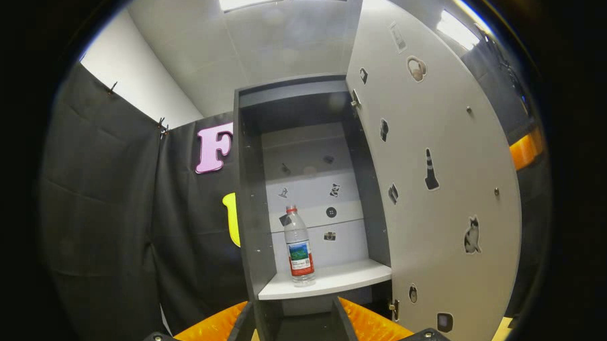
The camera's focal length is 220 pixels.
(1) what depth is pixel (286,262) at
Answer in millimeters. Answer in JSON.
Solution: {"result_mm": 730}
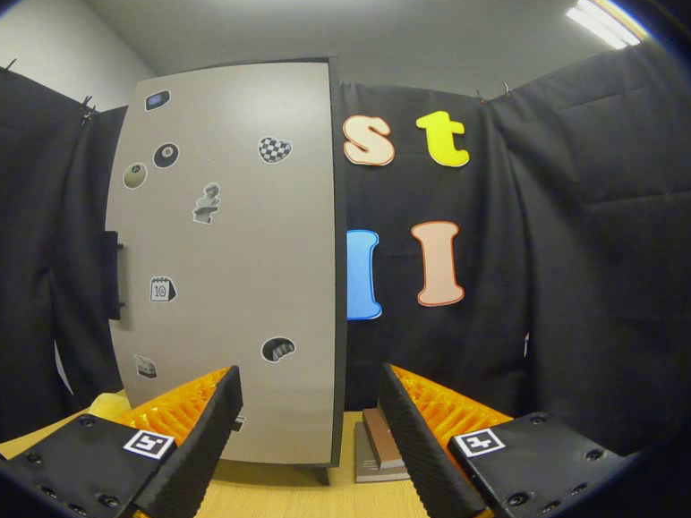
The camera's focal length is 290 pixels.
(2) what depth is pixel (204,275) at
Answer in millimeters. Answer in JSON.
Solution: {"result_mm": 337}
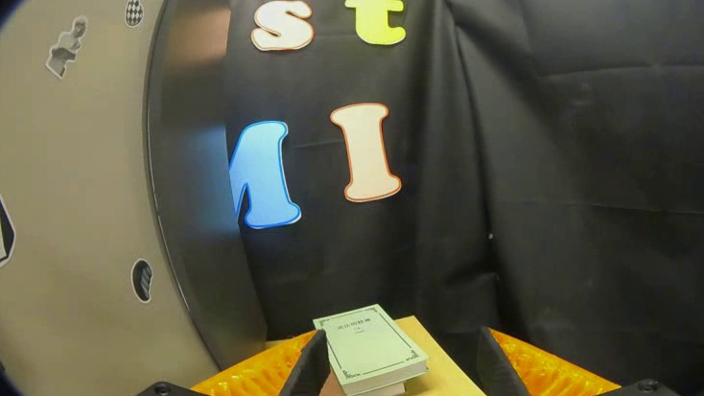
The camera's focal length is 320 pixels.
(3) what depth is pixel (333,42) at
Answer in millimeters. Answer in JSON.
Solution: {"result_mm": 779}
